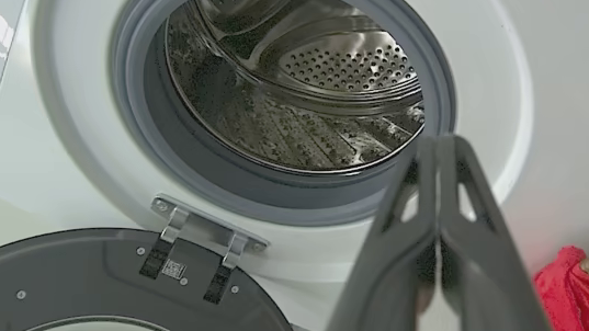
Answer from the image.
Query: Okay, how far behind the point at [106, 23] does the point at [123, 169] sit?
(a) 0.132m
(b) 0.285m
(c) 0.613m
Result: (a) 0.132m
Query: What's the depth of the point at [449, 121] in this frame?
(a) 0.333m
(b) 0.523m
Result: (b) 0.523m
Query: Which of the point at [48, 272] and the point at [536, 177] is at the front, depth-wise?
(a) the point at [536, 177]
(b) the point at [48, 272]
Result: (a) the point at [536, 177]
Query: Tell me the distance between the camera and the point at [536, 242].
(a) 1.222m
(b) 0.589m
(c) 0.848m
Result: (b) 0.589m
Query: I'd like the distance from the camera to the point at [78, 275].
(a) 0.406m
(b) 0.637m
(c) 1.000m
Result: (b) 0.637m
